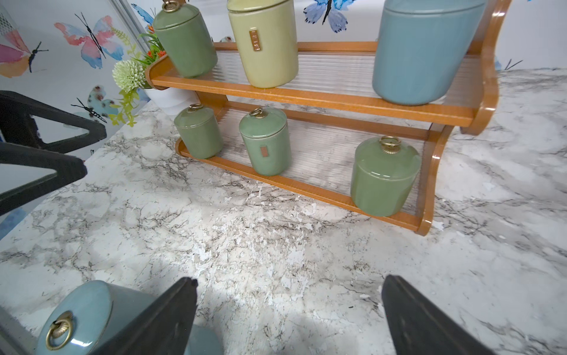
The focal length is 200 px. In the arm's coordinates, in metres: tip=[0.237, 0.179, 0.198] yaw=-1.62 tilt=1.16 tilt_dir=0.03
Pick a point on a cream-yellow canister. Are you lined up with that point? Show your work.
Cream-yellow canister: at (262, 20)
Where the gripper would land, going straight down: (317, 329)
Offset right in the picture ≈ -0.024 m
Offset up in the picture ≈ 0.239 m
Picture right, in the arm's axes = (cos(yaw), sin(yaw)) = (cos(-1.62), sin(-1.62)) = (-0.049, -0.999)
Picture up, in the arm's axes = (-sin(yaw), cos(yaw)) = (0.999, -0.049)
Move = offset right × picture right + offset up × picture up = -0.024 × (-0.049, -0.999) + 0.239 × (0.999, -0.049) = (0.240, 0.012) m
Goal = tip + move = (0.237, 0.179) + (0.240, 0.012) = (0.477, 0.191) m
Distance to move = √(0.240² + 0.012²) = 0.240 m
Lined up (within 0.02 m)? 0.240 ≥ 0.02, so no
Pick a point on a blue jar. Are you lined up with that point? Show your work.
Blue jar: at (428, 30)
Where the gripper would land, going straight down: (317, 329)
Offset right in the picture ≈ 0.114 m
Offset up in the picture ≈ 0.162 m
Picture right, in the arm's axes = (cos(yaw), sin(yaw)) = (cos(-1.62), sin(-1.62)) = (-0.049, -0.999)
Picture up, in the arm's axes = (-sin(yaw), cos(yaw)) = (0.999, -0.049)
Move = offset right × picture right + offset up × picture up = 0.114 × (-0.049, -0.999) + 0.162 × (0.999, -0.049) = (0.156, -0.122) m
Goal = tip + move = (0.237, 0.179) + (0.156, -0.122) = (0.393, 0.057) m
Distance to move = √(0.156² + (-0.122)²) = 0.198 m
Lined up (within 0.02 m)? 0.198 ≥ 0.02, so no
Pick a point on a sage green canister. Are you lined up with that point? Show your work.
Sage green canister: at (387, 160)
Where the gripper would land, going straight down: (317, 329)
Offset right in the picture ≈ 0.101 m
Offset up in the picture ≈ 0.144 m
Picture right, in the arm's axes = (cos(yaw), sin(yaw)) = (cos(-1.62), sin(-1.62)) = (-0.049, -0.999)
Picture up, in the arm's axes = (-sin(yaw), cos(yaw)) = (0.999, -0.049)
Move = offset right × picture right + offset up × picture up = 0.101 × (-0.049, -0.999) + 0.144 × (0.999, -0.049) = (0.139, -0.108) m
Goal = tip + move = (0.237, 0.179) + (0.139, -0.108) = (0.376, 0.071) m
Distance to move = √(0.139² + (-0.108)²) = 0.176 m
Lined up (within 0.02 m)? 0.176 ≥ 0.02, so no
